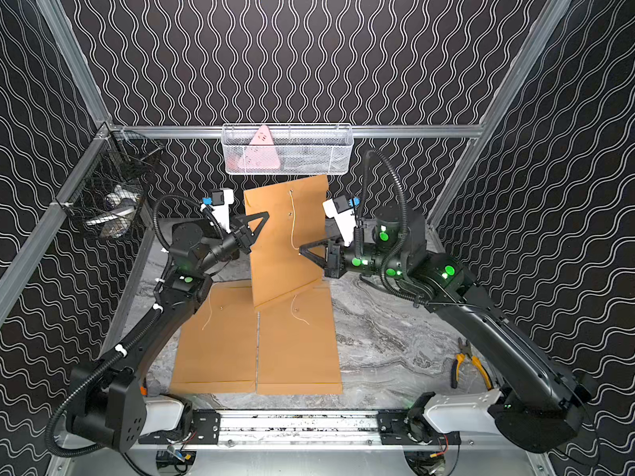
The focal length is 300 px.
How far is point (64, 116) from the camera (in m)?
0.77
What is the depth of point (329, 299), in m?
0.99
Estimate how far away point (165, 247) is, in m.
0.55
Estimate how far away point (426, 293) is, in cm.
43.0
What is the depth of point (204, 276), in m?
0.60
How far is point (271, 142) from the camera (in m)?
0.90
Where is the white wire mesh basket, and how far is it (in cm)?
(330, 149), 86.3 cm
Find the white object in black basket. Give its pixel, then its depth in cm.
(120, 204), 88.4 cm
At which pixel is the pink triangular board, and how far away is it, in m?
(261, 153), 0.880 m
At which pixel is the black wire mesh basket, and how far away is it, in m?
(106, 200), 0.852 m
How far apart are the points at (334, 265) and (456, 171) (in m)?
0.83
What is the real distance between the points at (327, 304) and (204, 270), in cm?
49.3
